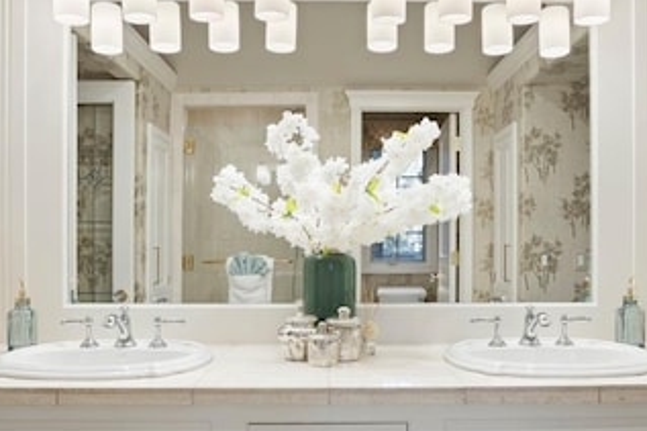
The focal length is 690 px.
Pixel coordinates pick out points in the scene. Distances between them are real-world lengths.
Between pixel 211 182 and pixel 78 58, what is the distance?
62 cm

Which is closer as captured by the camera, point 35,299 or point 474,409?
point 474,409

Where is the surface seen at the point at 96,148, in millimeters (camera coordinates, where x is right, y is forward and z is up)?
(-771, 2399, 226)

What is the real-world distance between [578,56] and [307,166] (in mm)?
1035

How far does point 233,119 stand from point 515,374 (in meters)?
1.25

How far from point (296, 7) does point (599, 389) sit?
1.57m

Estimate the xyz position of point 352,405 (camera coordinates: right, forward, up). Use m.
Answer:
(0.07, 1.66, -0.46)

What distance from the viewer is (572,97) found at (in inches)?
93.1

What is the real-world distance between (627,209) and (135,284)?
1.70 metres

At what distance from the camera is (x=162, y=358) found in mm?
2071

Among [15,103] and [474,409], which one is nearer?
[474,409]

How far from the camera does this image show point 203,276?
7.74 feet

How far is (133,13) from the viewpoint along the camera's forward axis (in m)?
2.25

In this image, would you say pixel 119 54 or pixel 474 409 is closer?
pixel 474 409

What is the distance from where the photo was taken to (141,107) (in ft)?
7.89

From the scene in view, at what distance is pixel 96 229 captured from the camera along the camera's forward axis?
2.38 meters

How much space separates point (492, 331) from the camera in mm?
2343

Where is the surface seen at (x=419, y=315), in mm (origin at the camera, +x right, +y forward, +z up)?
(327, 2335, -342)

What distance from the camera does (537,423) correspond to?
1.68 meters

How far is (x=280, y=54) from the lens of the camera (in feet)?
7.83

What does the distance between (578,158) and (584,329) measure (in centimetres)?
59
